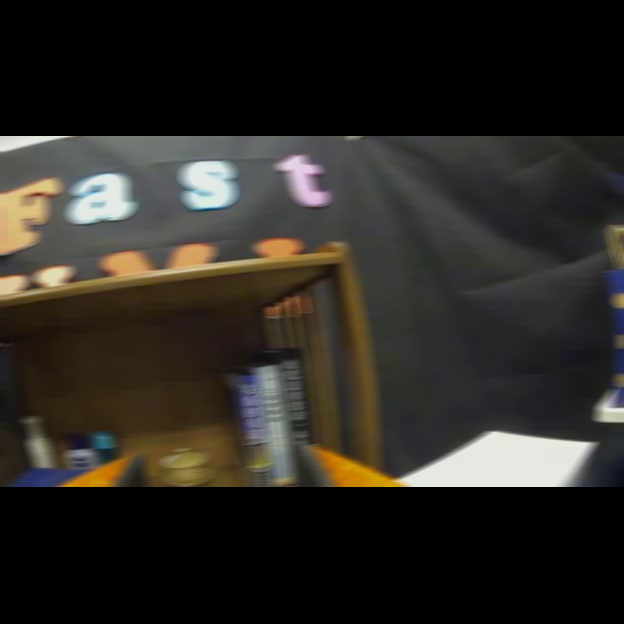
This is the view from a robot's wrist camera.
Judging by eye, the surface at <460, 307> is 1.28 m from the camera.
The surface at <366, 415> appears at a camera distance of 0.36 m.
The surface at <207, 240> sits 1.12 m from the camera.
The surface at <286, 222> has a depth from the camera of 1.28 m.
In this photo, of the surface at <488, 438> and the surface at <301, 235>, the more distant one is the surface at <301, 235>.
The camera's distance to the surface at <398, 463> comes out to 1.29 m.
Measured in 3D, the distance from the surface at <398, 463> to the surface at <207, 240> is 1.32 m.
